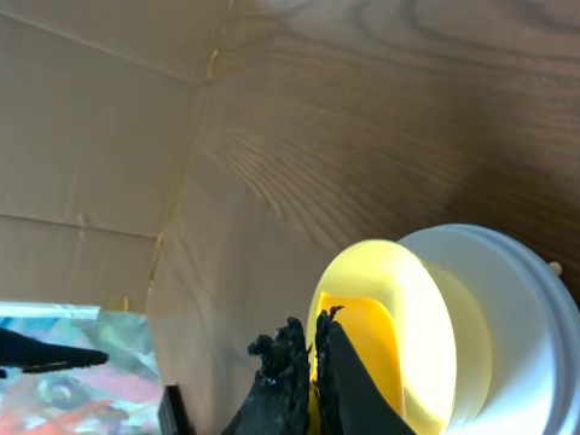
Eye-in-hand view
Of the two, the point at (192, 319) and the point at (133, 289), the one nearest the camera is the point at (192, 319).
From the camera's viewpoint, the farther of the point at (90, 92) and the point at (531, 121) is the point at (90, 92).
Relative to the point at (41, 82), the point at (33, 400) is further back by 9.1 inches.
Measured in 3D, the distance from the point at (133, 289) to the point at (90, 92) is 18.8 inches.
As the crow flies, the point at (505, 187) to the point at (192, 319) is 22.9 inches.
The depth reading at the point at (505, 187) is 9.9 inches.
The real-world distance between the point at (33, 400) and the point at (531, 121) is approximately 47.7 inches.
